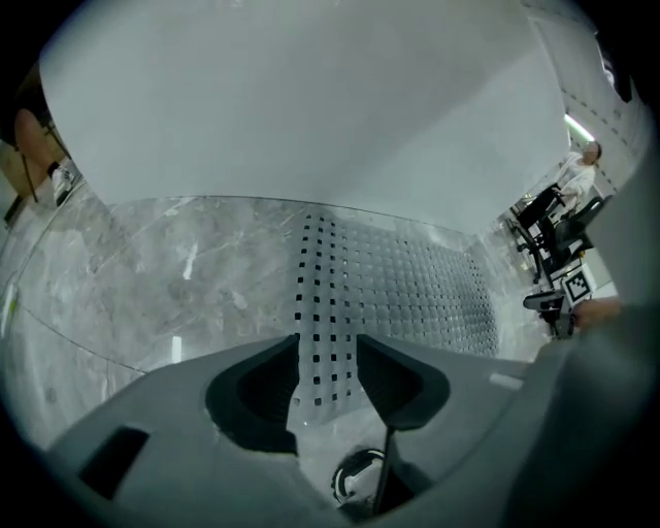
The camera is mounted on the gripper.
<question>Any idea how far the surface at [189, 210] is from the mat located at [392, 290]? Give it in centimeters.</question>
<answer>45.4 cm</answer>
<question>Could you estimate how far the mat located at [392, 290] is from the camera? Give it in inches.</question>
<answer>11.6 in</answer>
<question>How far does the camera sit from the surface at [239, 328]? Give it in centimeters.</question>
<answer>19.9 cm</answer>
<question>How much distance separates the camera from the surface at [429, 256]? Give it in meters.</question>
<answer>0.379 m</answer>
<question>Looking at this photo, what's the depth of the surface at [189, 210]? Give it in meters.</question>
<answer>0.252 m</answer>
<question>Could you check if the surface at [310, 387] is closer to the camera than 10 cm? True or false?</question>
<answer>False</answer>
